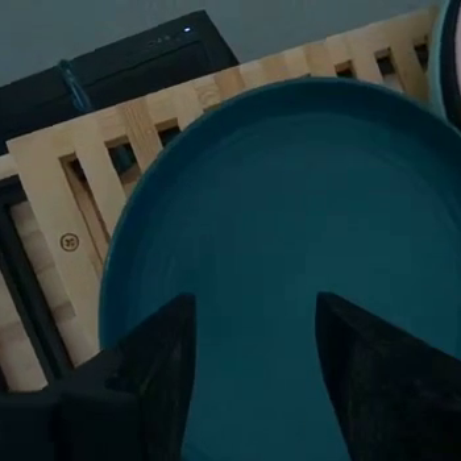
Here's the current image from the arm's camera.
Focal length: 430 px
Measured at the fingertips, my distance to the blue plate at (319,191) is ten centimetres.
